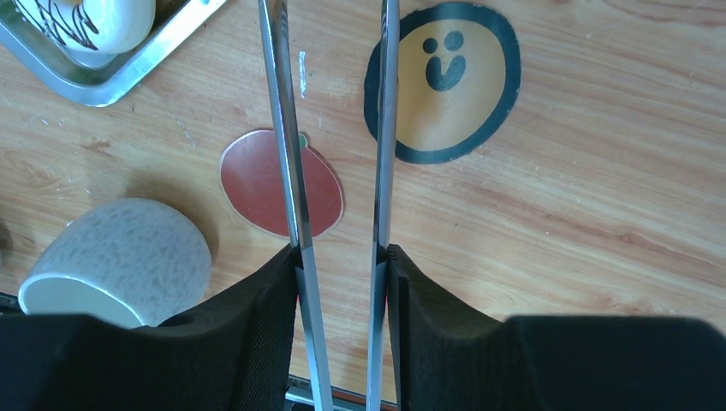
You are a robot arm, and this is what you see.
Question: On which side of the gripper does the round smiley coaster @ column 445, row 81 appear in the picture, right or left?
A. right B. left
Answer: A

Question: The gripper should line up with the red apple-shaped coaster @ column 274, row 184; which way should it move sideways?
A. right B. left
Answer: B

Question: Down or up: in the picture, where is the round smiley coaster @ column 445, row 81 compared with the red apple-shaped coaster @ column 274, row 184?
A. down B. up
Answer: B

